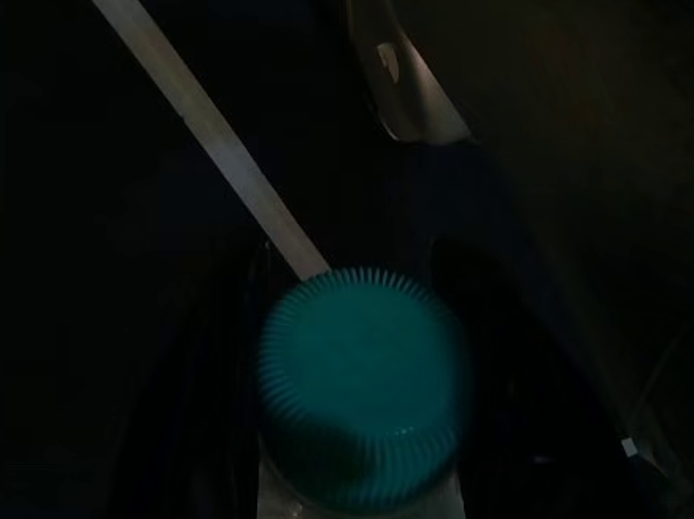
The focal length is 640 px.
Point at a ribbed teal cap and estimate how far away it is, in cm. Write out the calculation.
Pixel: (364, 356)
Opposite edges: (364, 270), (364, 515)
Apparent size = 515 - 270 = 245 px
Real size ≈ 3.0 cm
Depth = focal length * real size / apparent size = 640 * 3.0 / 245 = 7.8 cm
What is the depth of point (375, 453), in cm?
7.4
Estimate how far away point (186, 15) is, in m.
0.527
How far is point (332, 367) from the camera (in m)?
0.079
